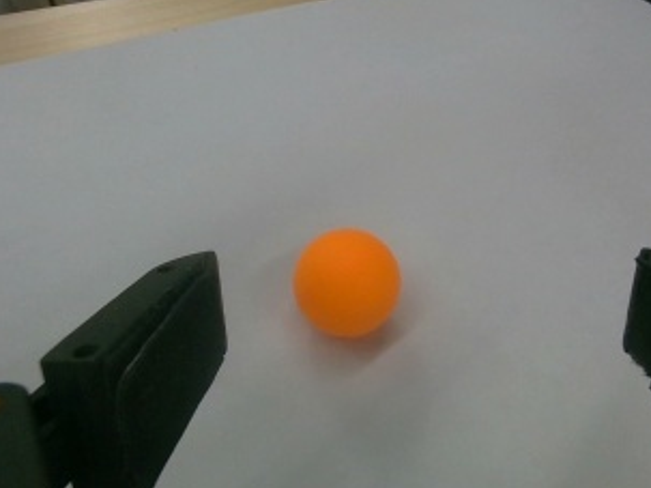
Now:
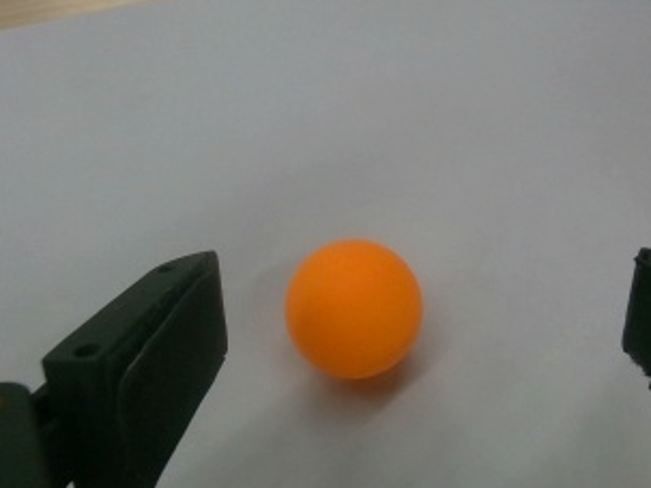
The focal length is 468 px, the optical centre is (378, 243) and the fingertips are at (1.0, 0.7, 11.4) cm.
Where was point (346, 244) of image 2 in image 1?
[341, 233]
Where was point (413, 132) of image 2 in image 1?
[399, 143]
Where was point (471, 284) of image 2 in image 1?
[449, 271]
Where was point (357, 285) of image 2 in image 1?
[349, 265]
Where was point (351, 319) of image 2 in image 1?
[345, 291]
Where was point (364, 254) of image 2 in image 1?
[355, 241]
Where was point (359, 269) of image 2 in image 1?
[352, 252]
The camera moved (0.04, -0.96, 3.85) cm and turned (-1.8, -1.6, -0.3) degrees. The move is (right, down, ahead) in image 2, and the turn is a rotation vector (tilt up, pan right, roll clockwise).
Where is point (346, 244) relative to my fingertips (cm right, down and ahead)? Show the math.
Match in image 1: (341, 233)
Lens distortion: small
With the camera's turn undone = (341, 233) rotated by (1.8, 1.6, 0.3) degrees = (354, 218)
Disparity in y = 218 − 244 = -26 px
Pixels from centre = 218 − 243 = -25 px
Depth = (focal length × move down − pixels from centre × move ahead) ÷ disparity = (468 × (-0.96) − (-25) × 3.85) ÷ (-26) = (-449.28 − (-96.25)) ÷ (-26) = -353.03 ÷ (-26) = 13.6 cm
Right of the camera = (x − centre x) × depth ÷ focal length = (346 − 378) × 13.6 ÷ 468 = -0.9 cm
Down from the camera = (y − centre y) × depth ÷ focal length = (244 − 243) × 13.6 ÷ 468 = 0.0 cm
From the fingertips = (right, down, depth) − fingertips = (-0.9, 0.0, 13.6) − (1.0, 0.7, 11.4) = (-1.9, -0.7, 2.2) cm
Between the fingers? no
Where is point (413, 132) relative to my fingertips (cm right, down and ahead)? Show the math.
Match in image 1: (399, 143)
Lens distortion: small
With the camera's turn undone = (399, 143) rotated by (1.8, 1.6, 0.3) degrees = (413, 127)
Disparity in y = 127 − 132 = -5 px, too small to triangulate
Depth ≈ 22.0 cm
Right of the camera = (x − centre x) × depth ÷ focal length = (413 − 378) × 22.0 ÷ 468 = 1.6 cm
Down from the camera = (y − centre y) × depth ÷ focal length = (132 − 243) × 22.0 ÷ 468 = -5.2 cm
From the fingertips = (right, down, depth) − fingertips = (1.6, -5.2, 22.0) − (1.0, 0.7, 11.4) = (0.6, -5.9, 10.6) cm
Between the fingers? no
